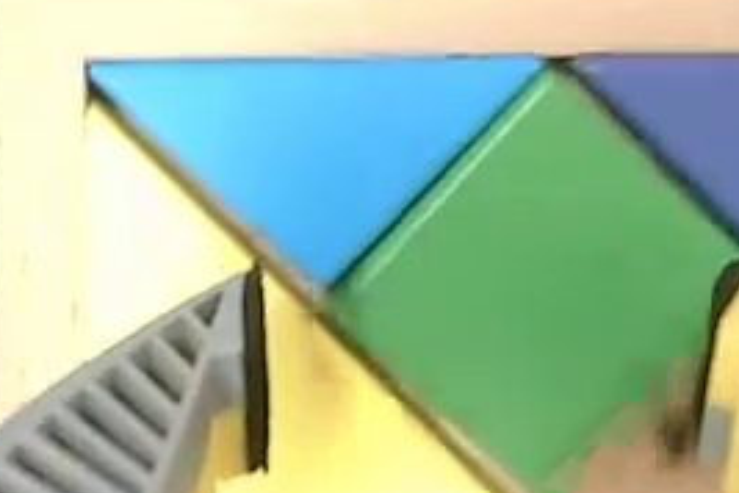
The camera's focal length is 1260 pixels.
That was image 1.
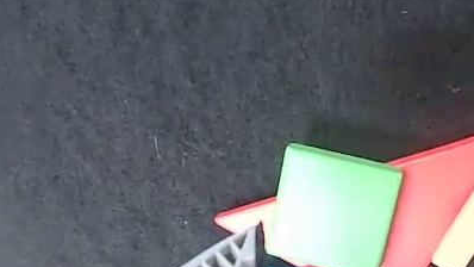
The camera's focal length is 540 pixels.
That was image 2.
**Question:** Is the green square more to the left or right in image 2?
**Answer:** right

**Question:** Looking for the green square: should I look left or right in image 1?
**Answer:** right

